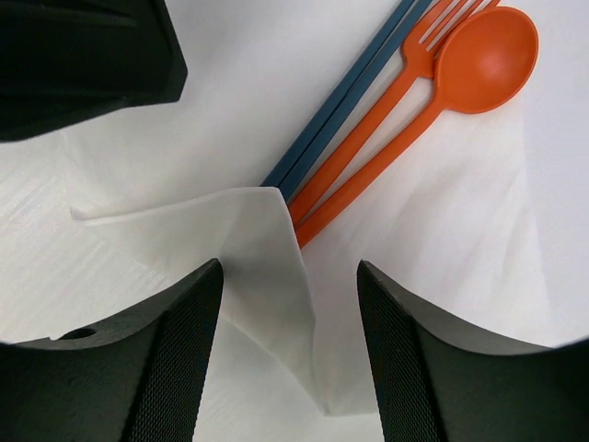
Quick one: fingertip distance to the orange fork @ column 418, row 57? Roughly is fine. I estimate 11 centimeters.
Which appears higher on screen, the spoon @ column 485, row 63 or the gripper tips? In the image, the spoon @ column 485, row 63 appears higher than the gripper tips.
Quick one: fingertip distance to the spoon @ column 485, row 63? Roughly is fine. I estimate 12 centimeters.
